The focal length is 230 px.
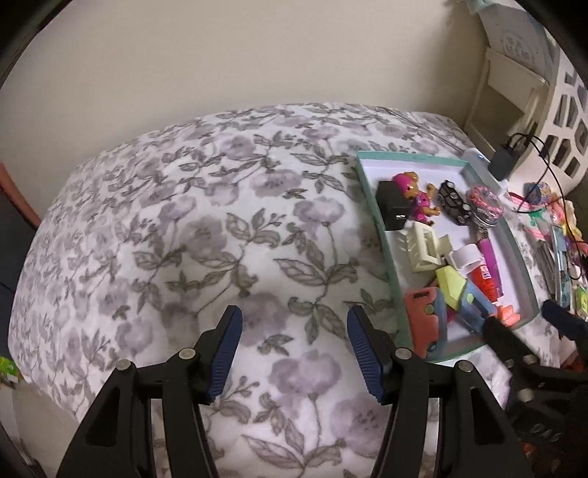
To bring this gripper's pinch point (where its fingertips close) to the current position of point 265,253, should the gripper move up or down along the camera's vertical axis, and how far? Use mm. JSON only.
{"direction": "up", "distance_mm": 35}

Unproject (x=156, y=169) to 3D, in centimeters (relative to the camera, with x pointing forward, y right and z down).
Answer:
(37.4, -27.6, -16.9)

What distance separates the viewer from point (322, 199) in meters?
0.297

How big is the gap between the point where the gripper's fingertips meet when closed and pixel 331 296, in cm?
10.9

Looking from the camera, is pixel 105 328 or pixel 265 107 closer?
pixel 105 328

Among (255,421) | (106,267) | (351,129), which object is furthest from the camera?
(351,129)

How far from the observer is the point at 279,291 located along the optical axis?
0.779 feet

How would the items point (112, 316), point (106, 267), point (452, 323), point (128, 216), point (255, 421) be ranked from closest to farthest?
point (255, 421)
point (452, 323)
point (112, 316)
point (106, 267)
point (128, 216)

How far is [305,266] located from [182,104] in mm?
541

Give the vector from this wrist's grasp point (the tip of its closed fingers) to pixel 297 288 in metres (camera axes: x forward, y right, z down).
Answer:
(0.107, 0.005, 0.003)

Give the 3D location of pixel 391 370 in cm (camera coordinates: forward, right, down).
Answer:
(6.9, 3.6, 4.3)

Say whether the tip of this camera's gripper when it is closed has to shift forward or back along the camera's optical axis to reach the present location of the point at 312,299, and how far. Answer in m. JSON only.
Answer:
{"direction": "forward", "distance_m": 0.101}

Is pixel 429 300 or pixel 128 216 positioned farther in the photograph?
pixel 128 216

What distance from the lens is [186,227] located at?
0.289 metres

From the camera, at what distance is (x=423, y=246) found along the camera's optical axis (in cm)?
21.6

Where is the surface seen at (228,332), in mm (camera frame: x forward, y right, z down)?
(91, -28, 34)

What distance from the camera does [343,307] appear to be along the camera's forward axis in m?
0.224

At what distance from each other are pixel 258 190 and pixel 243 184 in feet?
0.099

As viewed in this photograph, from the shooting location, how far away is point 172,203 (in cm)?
31.7

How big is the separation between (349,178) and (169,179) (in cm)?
30.8

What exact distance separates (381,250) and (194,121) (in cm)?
52.2

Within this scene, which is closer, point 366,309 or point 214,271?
point 366,309

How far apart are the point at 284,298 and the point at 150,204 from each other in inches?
11.12

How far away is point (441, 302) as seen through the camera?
174mm

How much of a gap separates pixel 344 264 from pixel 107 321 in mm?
325

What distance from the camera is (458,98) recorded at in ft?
1.305

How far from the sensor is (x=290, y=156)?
34.9cm
